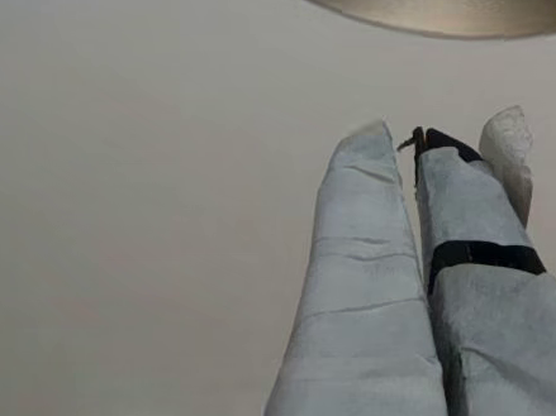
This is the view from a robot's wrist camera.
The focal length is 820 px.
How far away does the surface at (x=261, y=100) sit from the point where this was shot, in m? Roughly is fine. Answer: 0.37 metres
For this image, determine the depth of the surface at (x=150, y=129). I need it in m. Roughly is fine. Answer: 0.36 metres
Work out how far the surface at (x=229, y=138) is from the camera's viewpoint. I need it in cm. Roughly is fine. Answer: 36 centimetres
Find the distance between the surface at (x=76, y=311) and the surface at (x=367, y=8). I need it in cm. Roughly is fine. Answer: 20 centimetres
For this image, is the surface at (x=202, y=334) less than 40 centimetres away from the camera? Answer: yes
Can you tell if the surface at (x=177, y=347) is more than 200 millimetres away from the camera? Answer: yes
